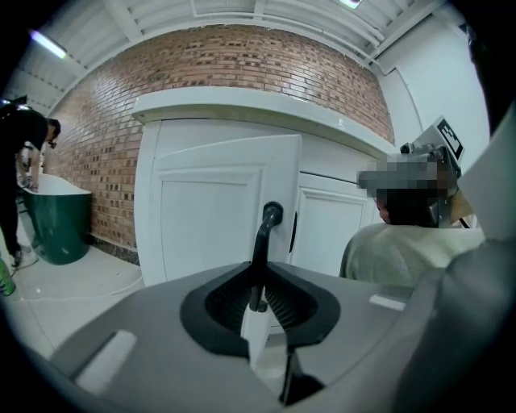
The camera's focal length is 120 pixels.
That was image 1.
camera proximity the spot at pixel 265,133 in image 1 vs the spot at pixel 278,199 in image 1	spot at pixel 278,199 in image 1
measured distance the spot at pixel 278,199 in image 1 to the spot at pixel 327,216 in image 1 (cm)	21.3
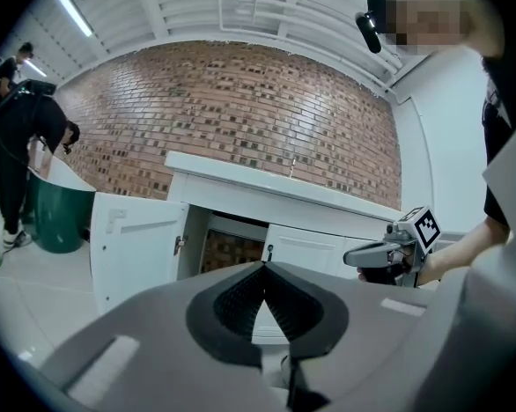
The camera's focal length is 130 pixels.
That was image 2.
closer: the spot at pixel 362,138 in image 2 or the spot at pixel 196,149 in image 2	spot at pixel 196,149 in image 2
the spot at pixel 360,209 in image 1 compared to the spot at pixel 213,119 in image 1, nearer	spot at pixel 213,119 in image 1
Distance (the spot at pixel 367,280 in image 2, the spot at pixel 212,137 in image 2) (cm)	107.1
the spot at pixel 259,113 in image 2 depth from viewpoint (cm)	88.9
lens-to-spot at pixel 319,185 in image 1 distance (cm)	26.1
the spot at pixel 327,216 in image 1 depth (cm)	27.0
